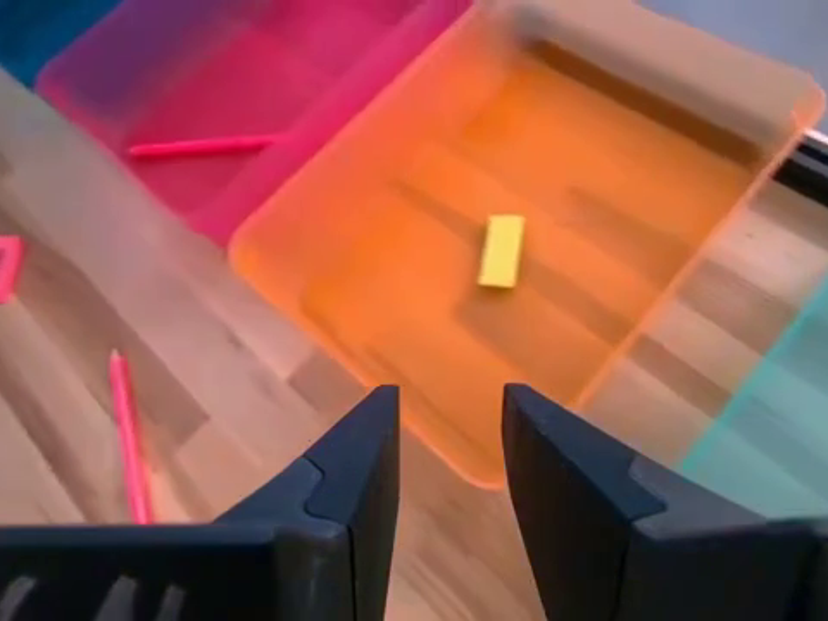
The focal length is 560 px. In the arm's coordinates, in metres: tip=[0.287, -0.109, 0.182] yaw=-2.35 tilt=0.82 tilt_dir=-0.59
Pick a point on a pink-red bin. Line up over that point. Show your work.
Pink-red bin: pixel (137, 87)
Where the gripper would land: (502, 507)
Gap right in the image ≈ -0.253 m
Gap up in the image ≈ 0.305 m
Image right, in the arm's axes = (cos(yaw), sin(yaw)) = (cos(-2.35), sin(-2.35)) = (-0.703, -0.711)
Image up, in the arm's axes = (-sin(yaw), cos(yaw)) = (0.711, -0.703)
Move = gap right × image right + gap up × image up = -0.253 × (-0.703, -0.711) + 0.305 × (0.711, -0.703) = (0.395, -0.035) m
Goal = tip + move = (0.287, -0.109) + (0.395, -0.035) = (0.682, -0.144) m
Length of the move = √(0.395² + (-0.035)²) = 0.397 m
Lined up to begin with (within 0.02 m)? 0.397 ≥ 0.02, so no
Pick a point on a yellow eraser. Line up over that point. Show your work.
Yellow eraser: pixel (502, 250)
Where the gripper would land: (502, 507)
Gap right in the image ≈ 0.010 m
Gap up in the image ≈ 0.141 m
Image right, in the arm's axes = (cos(yaw), sin(yaw)) = (cos(-2.35), sin(-2.35)) = (-0.703, -0.711)
Image up, in the arm's axes = (-sin(yaw), cos(yaw)) = (0.711, -0.703)
Move = gap right × image right + gap up × image up = 0.010 × (-0.703, -0.711) + 0.141 × (0.711, -0.703) = (0.093, -0.106) m
Goal = tip + move = (0.287, -0.109) + (0.093, -0.106) = (0.380, -0.215) m
Length of the move = √(0.093² + (-0.106)²) = 0.141 m
Lined up to begin with (within 0.02 m)? 0.141 ≥ 0.02, so no
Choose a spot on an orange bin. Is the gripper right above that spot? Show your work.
Orange bin: pixel (361, 295)
Where the gripper would land: (502, 507)
Gap right in the image ≈ -0.076 m
Gap up in the image ≈ 0.123 m
Image right, in the arm's axes = (cos(yaw), sin(yaw)) = (cos(-2.35), sin(-2.35)) = (-0.703, -0.711)
Image up, in the arm's axes = (-sin(yaw), cos(yaw)) = (0.711, -0.703)
Move = gap right × image right + gap up × image up = -0.076 × (-0.703, -0.711) + 0.123 × (0.711, -0.703) = (0.141, -0.032) m
Goal = tip + move = (0.287, -0.109) + (0.141, -0.032) = (0.428, -0.141) m
Length of the move = √(0.141² + (-0.032)²) = 0.145 m
Lined up (within 0.02 m)? 0.145 ≥ 0.02, so no
